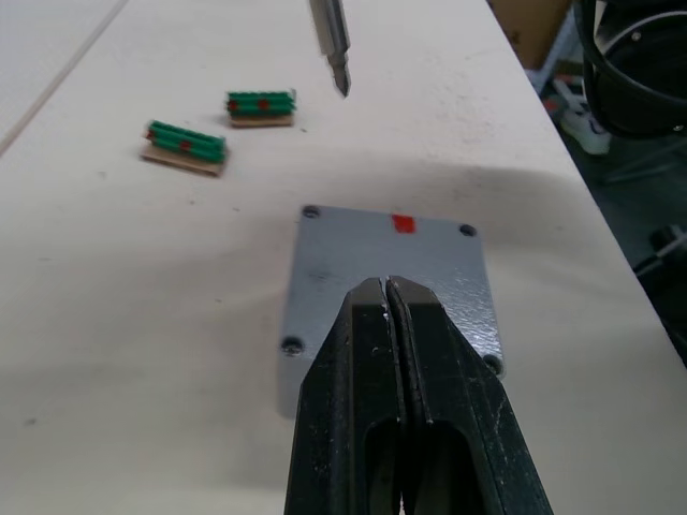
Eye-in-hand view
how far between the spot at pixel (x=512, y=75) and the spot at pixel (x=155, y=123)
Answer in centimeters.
34 centimeters

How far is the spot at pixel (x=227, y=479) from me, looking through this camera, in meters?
0.15 meters

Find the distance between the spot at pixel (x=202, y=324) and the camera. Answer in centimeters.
19 centimeters

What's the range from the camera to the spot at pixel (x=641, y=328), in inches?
9 inches

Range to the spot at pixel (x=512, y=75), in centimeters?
42 centimeters

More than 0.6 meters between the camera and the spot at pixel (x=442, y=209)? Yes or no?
No

